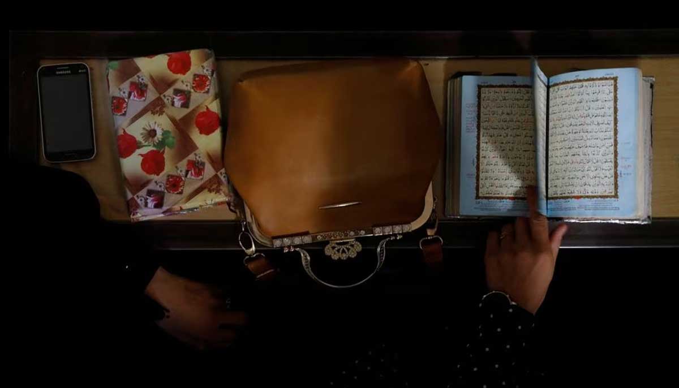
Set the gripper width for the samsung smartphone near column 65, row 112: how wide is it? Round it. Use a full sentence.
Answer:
The span of the samsung smartphone near column 65, row 112 from edge to edge is 7 cm.
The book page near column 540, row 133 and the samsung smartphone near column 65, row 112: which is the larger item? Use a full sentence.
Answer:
Regardless of how they appear in the image, the bigger of the book page near column 540, row 133 and the samsung smartphone near column 65, row 112 is the book page.
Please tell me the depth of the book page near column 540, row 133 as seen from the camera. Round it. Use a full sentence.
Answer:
Looking through the camera, the book page near column 540, row 133 is about 94 cm away.
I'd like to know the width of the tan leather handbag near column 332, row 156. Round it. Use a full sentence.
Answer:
The physical width of the tan leather handbag near column 332, row 156 comes out to 29 cm.
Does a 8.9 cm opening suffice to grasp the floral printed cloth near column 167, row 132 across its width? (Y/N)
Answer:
N
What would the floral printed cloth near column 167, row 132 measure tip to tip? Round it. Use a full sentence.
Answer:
The longest visible dimension of the floral printed cloth near column 167, row 132 is 22 cm.
